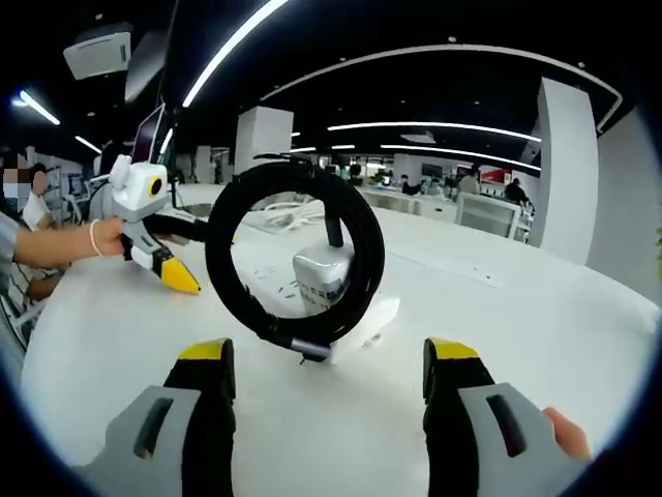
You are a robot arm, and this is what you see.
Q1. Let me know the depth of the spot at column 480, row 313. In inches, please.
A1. 8.2 inches

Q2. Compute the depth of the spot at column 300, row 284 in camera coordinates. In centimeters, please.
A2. 14.3 centimeters

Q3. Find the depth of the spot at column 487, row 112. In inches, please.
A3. 102.7 inches

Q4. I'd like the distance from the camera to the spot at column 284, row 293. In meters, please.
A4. 0.184 meters

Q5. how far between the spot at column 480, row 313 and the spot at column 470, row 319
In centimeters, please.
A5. 2.5 centimeters

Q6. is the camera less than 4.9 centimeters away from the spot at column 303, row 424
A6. no

